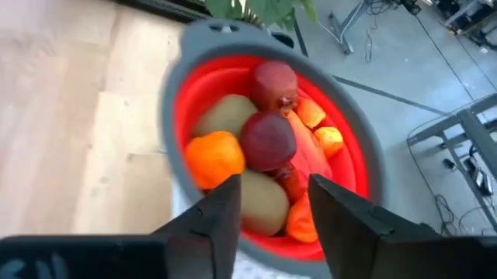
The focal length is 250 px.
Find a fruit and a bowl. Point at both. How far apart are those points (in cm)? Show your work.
Fruit: pixel (269, 139), depth: about 18.2 cm
Bowl: pixel (193, 46), depth: about 18.3 cm
Difference in the image plane: about 8.8 cm
Depth difference = 18.3 - 18.2 = 0.1 cm
Straight-line distance = sqrt(difference in the image plane^2 + depth difference^2) = sqrt(8.8^2 + 0.1^2) = 8.8 cm
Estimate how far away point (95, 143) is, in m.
0.330
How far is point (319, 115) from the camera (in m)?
0.255
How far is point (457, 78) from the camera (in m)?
3.929
